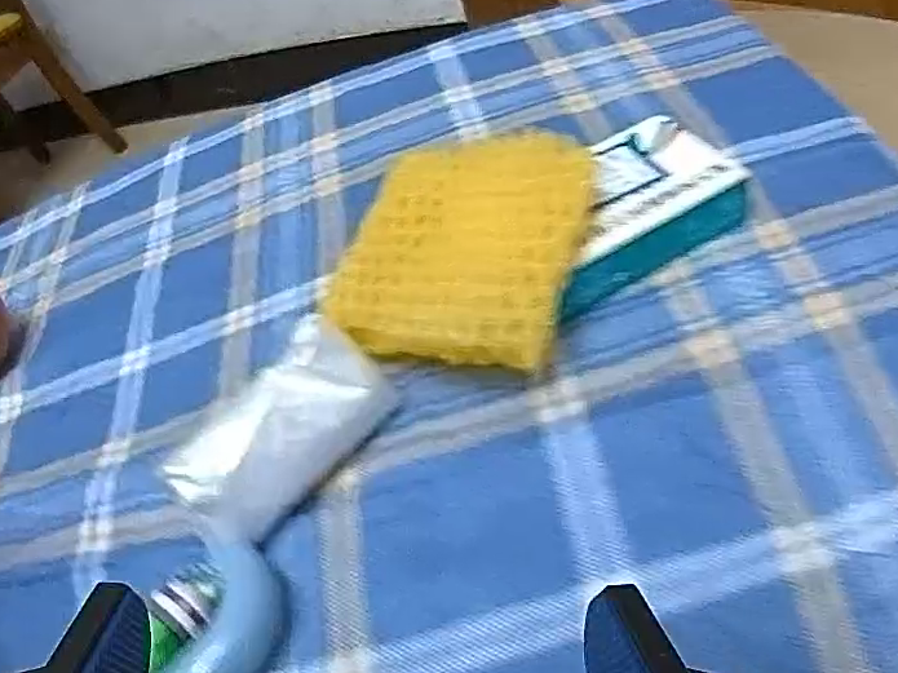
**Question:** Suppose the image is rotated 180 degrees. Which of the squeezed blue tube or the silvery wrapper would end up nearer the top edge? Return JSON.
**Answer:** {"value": "the squeezed blue tube"}

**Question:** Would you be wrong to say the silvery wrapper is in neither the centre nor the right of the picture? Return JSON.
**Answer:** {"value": "no"}

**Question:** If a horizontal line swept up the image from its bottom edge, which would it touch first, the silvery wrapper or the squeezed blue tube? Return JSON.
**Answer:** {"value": "the squeezed blue tube"}

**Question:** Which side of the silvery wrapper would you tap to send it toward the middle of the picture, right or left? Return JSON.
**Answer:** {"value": "left"}

